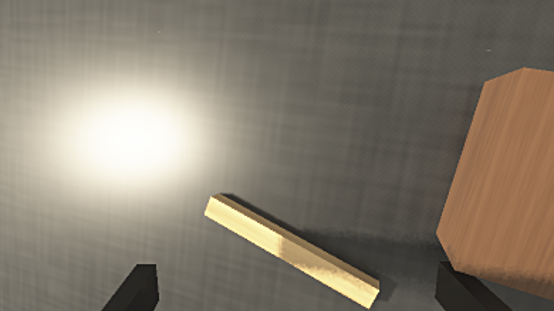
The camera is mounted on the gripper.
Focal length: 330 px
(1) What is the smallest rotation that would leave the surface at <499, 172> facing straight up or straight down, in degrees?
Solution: Approx. 0 degrees
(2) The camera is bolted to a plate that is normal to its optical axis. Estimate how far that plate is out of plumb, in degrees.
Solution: Approx. 72 degrees
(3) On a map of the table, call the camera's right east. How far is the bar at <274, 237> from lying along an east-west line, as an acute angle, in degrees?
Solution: Approx. 24 degrees
